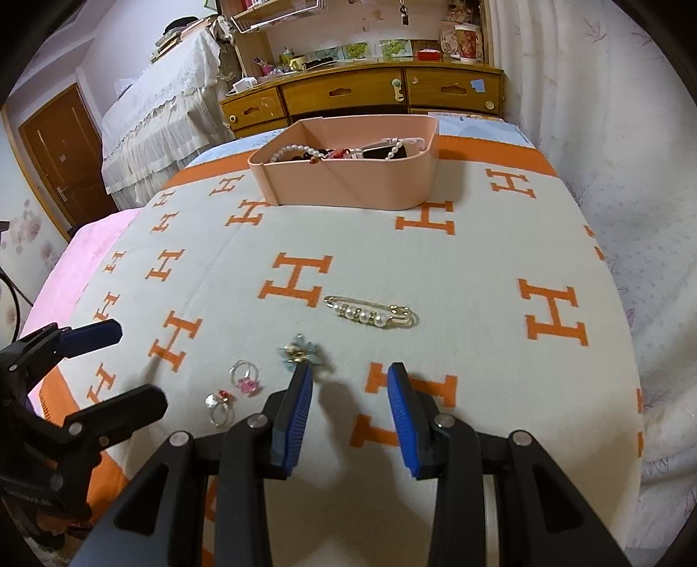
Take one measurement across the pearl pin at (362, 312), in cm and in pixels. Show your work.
Actual size ~ 5.3 cm
Opposite edges: (329, 307), (417, 321)
Apparent size = sqrt((417 - 329)**2 + (321 - 307)**2) = 89 px
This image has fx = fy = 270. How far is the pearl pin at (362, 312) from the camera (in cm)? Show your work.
Depth = focal length * actual size / apparent size = 270 * 5.3 / 89 = 16.1 cm
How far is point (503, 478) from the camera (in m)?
0.057
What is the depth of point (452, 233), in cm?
18.0
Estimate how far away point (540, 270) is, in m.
0.147
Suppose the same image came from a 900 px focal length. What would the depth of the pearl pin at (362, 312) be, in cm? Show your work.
Depth = focal length * actual size / apparent size = 900 * 5.3 / 89 = 53.6 cm
